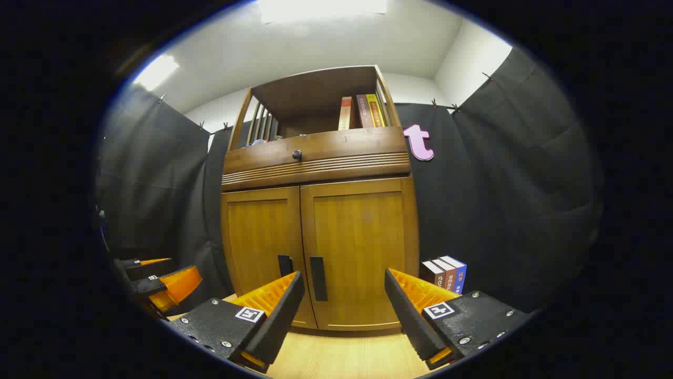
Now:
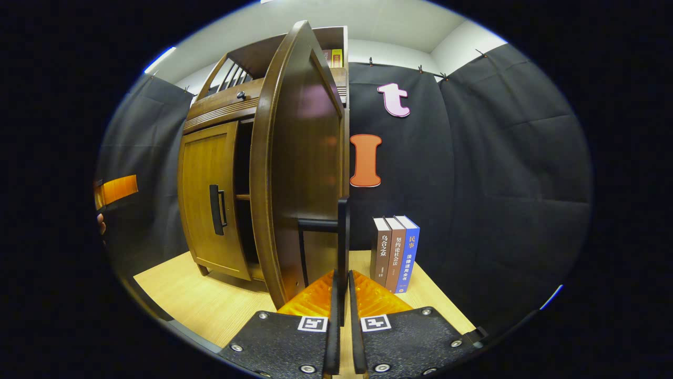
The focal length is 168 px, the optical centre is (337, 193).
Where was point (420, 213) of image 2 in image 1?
[458, 250]
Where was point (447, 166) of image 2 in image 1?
[471, 200]
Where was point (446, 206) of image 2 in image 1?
[474, 237]
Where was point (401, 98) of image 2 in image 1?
[425, 139]
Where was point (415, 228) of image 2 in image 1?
[463, 266]
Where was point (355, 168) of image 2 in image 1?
hidden
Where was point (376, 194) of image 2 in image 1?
hidden
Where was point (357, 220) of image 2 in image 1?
hidden
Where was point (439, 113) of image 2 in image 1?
[459, 150]
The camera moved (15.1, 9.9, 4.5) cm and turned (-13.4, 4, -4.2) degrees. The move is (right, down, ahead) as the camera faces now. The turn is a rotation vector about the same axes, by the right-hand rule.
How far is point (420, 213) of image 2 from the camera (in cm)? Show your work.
Same point in image 1: (458, 250)
Lens distortion: too large to triangulate
Estimated depth ≈ 88.1 cm
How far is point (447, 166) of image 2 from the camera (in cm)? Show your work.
Same point in image 1: (471, 200)
Lens distortion: too large to triangulate
Estimated depth ≈ 84.7 cm
